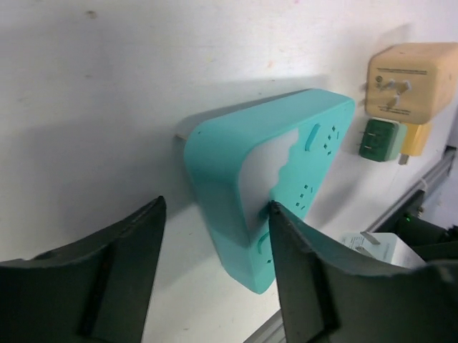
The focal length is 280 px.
Which edge of the beige cube plug, left or right as the camera sees it, should a person grab to hold it at the end farthest from the gripper?
a) right
b) left
a)
A tool is carried from the beige cube plug straight over to the teal power strip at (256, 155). Does it head right or left in the picture?
a) right
b) left
b)
Suppose the yellow block at (417, 135) is moved to where the teal power strip now sits. Which way does it go in the image, right or left?
a) right
b) left
b)
To push the yellow block at (417, 135) aside, should the gripper travel along the left or right part of the frame?
a) left
b) right
b)
A helper must lay a rope straight from the camera to one object. Which requires the shortest rope, the yellow block at (417, 135) or the beige cube plug?
a) the yellow block
b) the beige cube plug
b)
